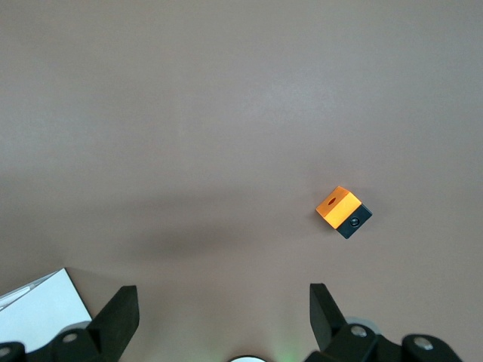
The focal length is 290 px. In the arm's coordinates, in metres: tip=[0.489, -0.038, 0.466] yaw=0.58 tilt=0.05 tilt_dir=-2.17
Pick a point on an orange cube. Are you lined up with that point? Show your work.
Orange cube: at (343, 211)
Spot straight below the gripper: (247, 180)
Gap right in the image ≈ 0.186 m
Gap up in the image ≈ -0.052 m
Image right, in the arm's axes = (cos(yaw), sin(yaw)) = (cos(0.58), sin(0.58)) = (0.836, 0.548)
Image up, in the arm's axes = (-sin(yaw), cos(yaw)) = (-0.548, 0.836)
Move = gap right × image right + gap up × image up = 0.186 × (0.836, 0.548) + (-0.052) × (-0.548, 0.836) = (0.184, 0.058) m
New position = tip + move = (0.489, -0.038) + (0.184, 0.058) = (0.673, 0.020) m
Distance to move = √(0.184² + 0.058²) = 0.193 m
Lined up (within 0.02 m)? 0.193 ≥ 0.02, so no
